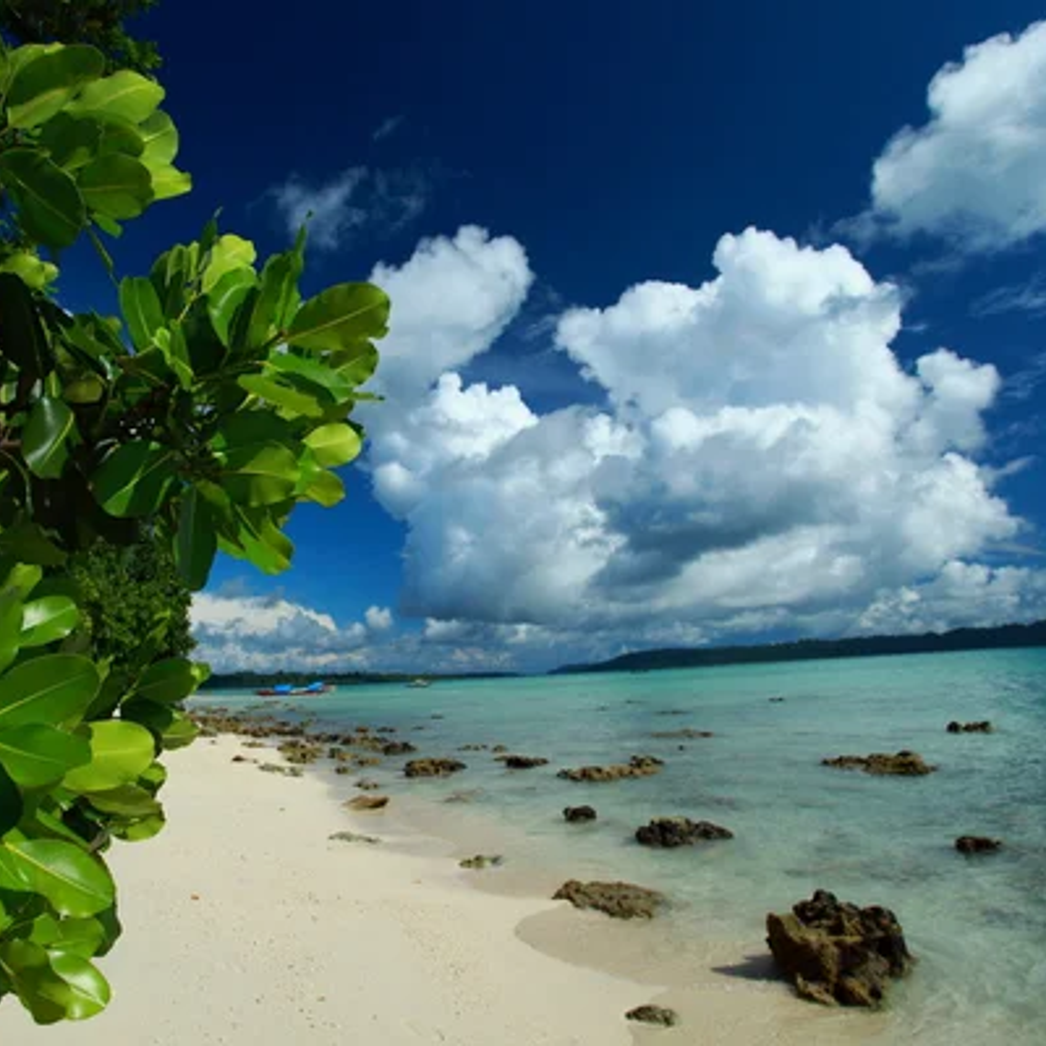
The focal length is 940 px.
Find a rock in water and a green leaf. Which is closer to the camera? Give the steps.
Rock in water: pixel (838, 950), depth ≈ 367.1 cm
Green leaf: pixel (40, 694), depth ≈ 95.1 cm
Depths: 95.1 < 367.1
Closer: green leaf
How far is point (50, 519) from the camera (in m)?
1.071
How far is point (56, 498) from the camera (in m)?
1.068
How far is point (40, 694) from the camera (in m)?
0.951
